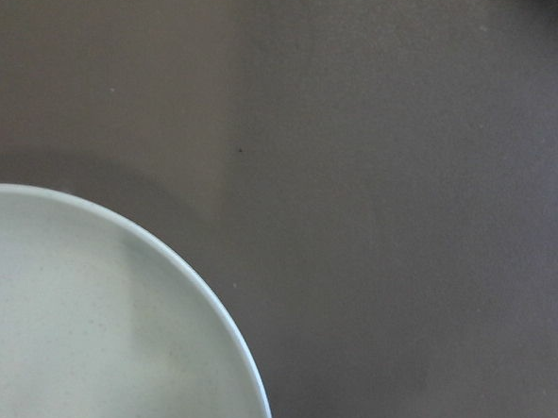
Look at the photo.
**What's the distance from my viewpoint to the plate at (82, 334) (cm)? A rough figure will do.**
18 cm

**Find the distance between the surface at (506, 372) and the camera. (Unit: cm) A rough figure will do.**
17 cm

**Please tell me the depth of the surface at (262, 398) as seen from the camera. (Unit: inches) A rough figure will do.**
6 in

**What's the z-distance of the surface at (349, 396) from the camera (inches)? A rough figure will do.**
7 in

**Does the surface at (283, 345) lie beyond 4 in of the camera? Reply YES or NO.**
YES

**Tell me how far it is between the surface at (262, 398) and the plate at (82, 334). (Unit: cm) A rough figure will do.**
8 cm

